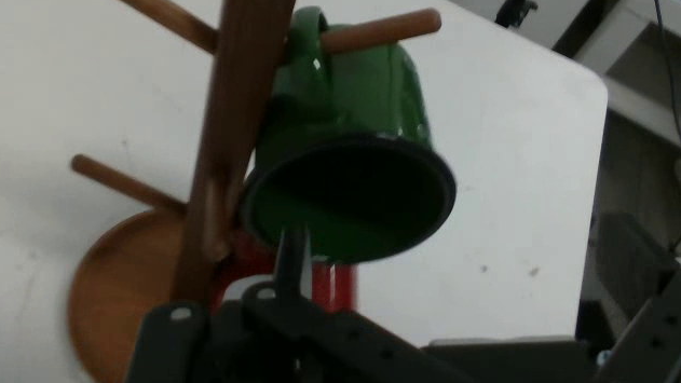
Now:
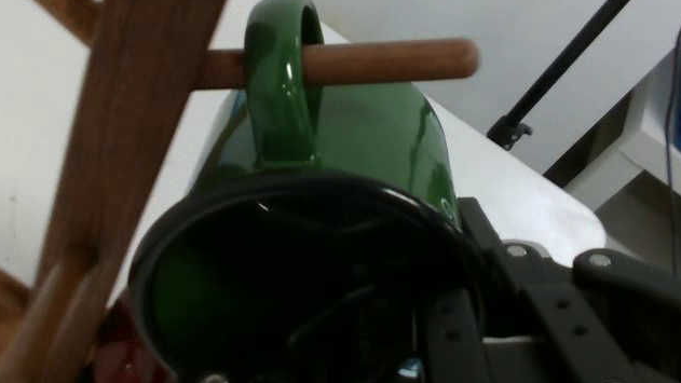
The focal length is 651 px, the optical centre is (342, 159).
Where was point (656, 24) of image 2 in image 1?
out of view
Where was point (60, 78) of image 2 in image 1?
[132, 40]
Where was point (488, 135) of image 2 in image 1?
[496, 19]
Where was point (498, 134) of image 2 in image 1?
[505, 15]
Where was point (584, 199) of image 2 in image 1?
[598, 57]
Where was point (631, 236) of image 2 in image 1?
[650, 83]
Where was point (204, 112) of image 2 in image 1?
hidden
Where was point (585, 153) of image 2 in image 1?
[598, 10]
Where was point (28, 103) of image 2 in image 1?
[114, 65]
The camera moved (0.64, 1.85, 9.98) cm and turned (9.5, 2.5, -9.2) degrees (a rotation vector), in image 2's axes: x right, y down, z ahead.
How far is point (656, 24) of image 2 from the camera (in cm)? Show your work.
Same point in image 1: out of view, so can't triangulate
Depth ≈ 96.1 cm
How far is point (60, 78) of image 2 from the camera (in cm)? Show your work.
Same point in image 1: (132, 40)
Lens distortion: small
With the camera's turn undone = (132, 40) rotated by (-9.5, -2.5, 9.2) degrees = (118, 114)
Shift in x = 118 - 60 = 58 px
Pixels from centre = 118 - 342 = -224 px
Depth = (focal length × move right - pixels from centre × move ahead) / shift = (651 × 0.64 - (-224) × 9.98) / 58 = (416.64 - (-2235.52)) / 58 = 2652.16 / 58 = 45.7 cm
